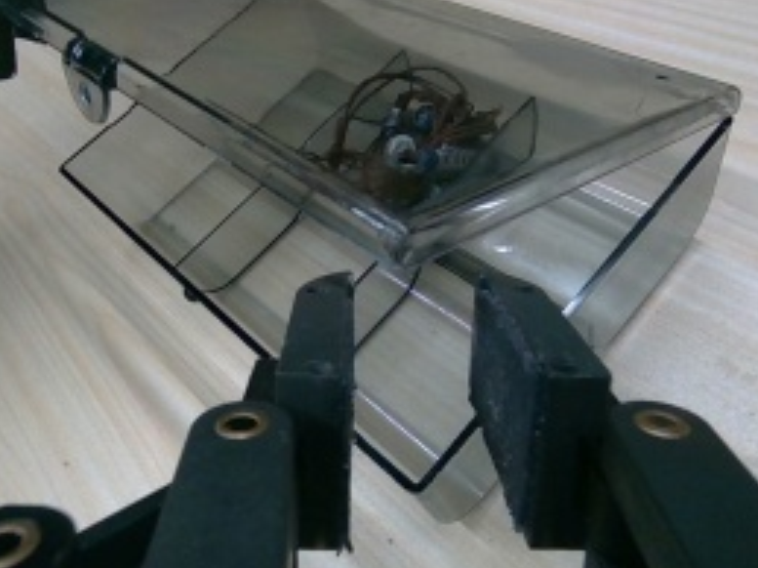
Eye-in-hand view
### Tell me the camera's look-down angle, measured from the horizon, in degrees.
53

